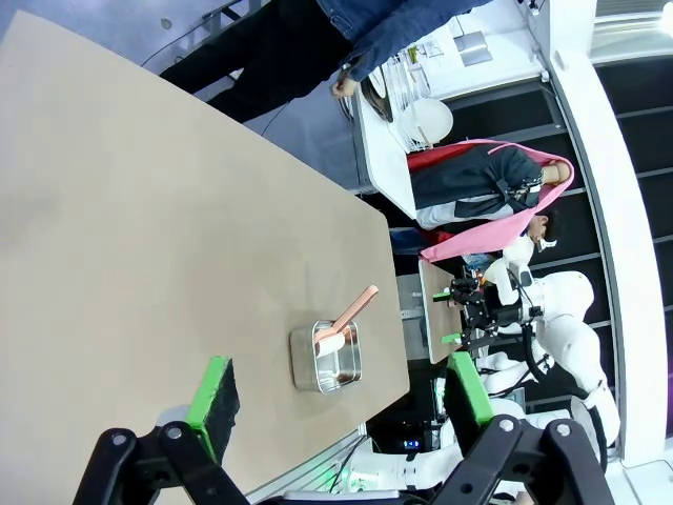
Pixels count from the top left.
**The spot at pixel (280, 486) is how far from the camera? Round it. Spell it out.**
Seventy-three centimetres.

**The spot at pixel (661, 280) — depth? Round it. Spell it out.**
Three hundred twenty-nine centimetres.

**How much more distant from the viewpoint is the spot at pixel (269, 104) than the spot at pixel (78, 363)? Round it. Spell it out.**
Eighty-four centimetres.

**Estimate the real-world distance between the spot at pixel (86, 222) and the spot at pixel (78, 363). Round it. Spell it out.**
Fifteen centimetres.

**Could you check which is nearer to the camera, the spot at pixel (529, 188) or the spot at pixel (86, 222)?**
The spot at pixel (86, 222).

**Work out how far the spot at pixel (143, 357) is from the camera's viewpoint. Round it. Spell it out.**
Thirty-eight centimetres.

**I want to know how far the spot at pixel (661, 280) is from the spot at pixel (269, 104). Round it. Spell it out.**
Four hundred sixty-one centimetres.

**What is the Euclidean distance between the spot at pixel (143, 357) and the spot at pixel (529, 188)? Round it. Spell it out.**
One hundred ninety-four centimetres.

